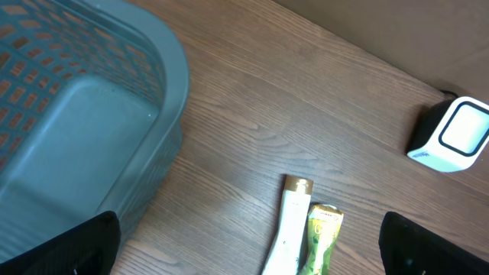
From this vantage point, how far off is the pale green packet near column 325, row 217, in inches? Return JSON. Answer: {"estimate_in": 16.5}
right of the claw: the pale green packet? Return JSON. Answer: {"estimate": true}
